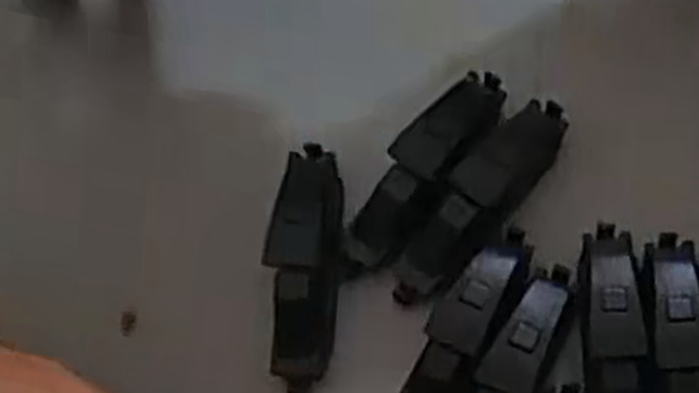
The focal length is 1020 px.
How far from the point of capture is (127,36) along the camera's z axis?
15.20 inches

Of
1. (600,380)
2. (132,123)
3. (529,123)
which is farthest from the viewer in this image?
(132,123)

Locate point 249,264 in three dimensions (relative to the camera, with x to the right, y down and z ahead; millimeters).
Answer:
(-33, 23, 355)

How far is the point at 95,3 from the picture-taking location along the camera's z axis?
39.2 cm

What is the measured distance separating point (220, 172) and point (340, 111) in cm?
4.7

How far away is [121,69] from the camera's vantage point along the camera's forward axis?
1.256 feet

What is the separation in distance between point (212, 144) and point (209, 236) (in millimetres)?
33

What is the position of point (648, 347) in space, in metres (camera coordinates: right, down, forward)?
(0.090, 0.045, 0.298)

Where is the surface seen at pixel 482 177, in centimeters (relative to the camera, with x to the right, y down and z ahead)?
(4.2, -0.6, 32.4)

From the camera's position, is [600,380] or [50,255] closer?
[600,380]

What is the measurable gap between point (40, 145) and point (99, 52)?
0.130 ft

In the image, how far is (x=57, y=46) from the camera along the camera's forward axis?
0.391 m

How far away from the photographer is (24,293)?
359mm

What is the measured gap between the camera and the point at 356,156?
34.5 cm

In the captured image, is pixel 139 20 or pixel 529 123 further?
pixel 139 20

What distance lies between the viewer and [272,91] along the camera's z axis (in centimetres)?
37.4

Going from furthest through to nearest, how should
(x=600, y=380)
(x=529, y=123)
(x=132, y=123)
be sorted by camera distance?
(x=132, y=123) > (x=529, y=123) > (x=600, y=380)

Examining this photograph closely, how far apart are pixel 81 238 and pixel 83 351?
39mm

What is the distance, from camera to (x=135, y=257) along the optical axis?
0.360 meters

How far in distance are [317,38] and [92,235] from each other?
0.106 metres

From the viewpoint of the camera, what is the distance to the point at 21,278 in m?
0.360

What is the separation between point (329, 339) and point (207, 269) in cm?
5.1

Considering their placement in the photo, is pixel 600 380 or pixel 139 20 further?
pixel 139 20
